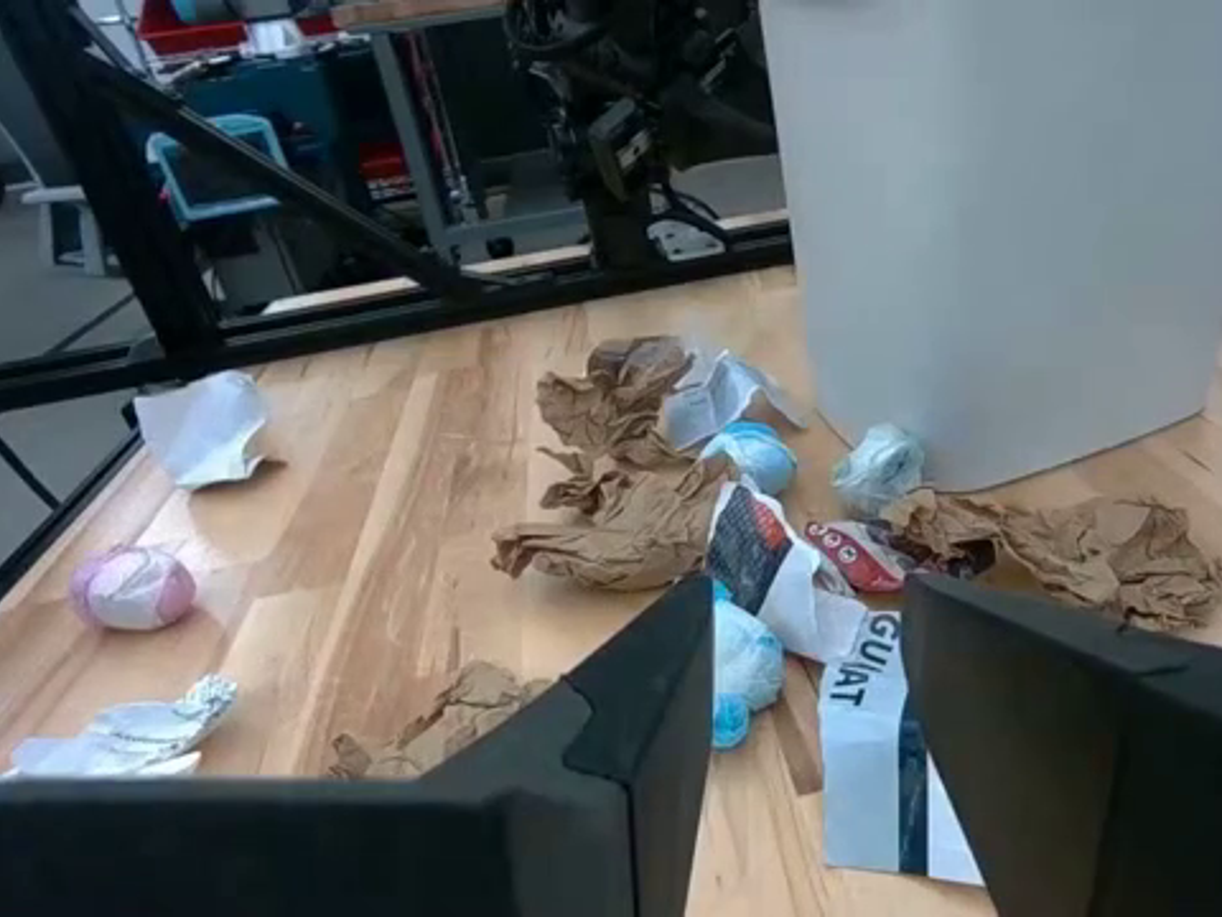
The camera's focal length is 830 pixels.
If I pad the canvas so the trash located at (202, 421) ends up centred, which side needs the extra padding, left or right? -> left
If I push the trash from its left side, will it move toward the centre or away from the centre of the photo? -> toward the centre
